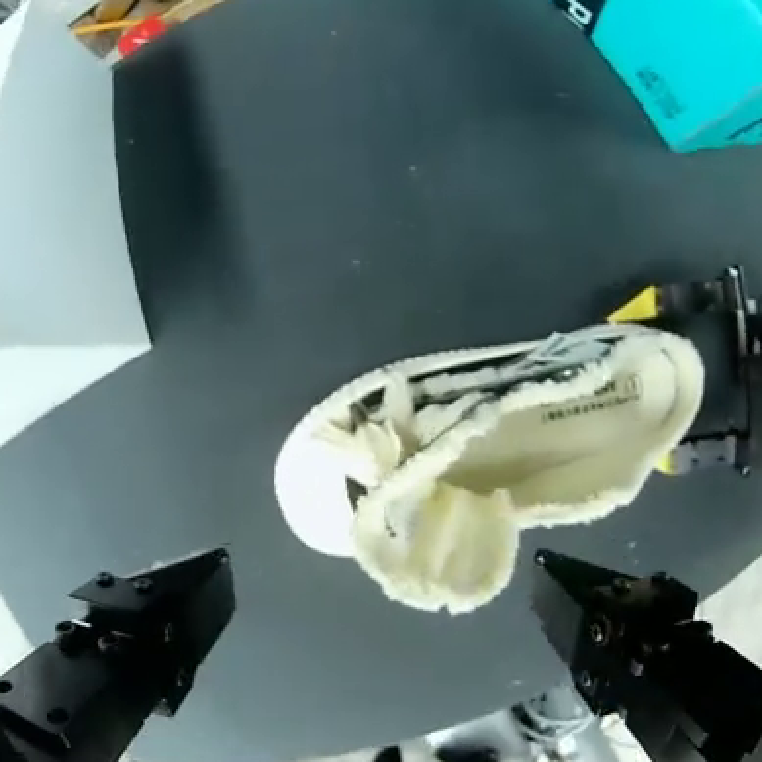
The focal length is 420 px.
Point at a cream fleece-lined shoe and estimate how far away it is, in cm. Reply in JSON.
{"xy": [418, 473], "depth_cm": 17.0}
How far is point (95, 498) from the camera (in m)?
0.259
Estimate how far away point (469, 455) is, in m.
0.233
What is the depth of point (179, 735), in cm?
29.7
